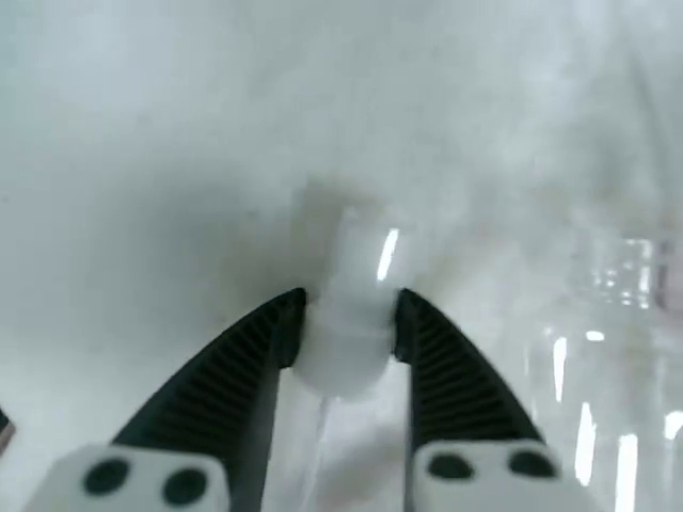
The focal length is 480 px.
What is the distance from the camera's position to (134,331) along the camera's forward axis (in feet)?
0.40

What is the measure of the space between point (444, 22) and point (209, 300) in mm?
86

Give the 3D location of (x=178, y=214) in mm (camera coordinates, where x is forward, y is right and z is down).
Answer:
(118, -43, -10)

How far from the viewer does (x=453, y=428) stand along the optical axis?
3.43 inches

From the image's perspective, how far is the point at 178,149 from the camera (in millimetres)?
114

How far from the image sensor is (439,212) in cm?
11.9

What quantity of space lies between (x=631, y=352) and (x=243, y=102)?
0.388 ft

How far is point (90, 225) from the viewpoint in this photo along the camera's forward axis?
0.383 ft

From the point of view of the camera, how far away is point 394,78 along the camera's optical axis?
111mm

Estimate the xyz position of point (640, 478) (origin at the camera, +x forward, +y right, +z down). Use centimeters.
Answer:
(13.9, 8.3, 6.4)

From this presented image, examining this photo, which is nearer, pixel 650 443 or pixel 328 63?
pixel 328 63

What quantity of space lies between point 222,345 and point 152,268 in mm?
31

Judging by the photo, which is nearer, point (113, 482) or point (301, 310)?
point (113, 482)

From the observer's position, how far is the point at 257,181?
0.12m

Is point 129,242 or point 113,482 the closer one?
point 113,482

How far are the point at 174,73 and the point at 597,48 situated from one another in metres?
0.10

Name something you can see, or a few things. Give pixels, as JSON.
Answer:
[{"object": "clear bottle", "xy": [613, 352]}]

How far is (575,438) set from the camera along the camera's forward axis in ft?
0.44
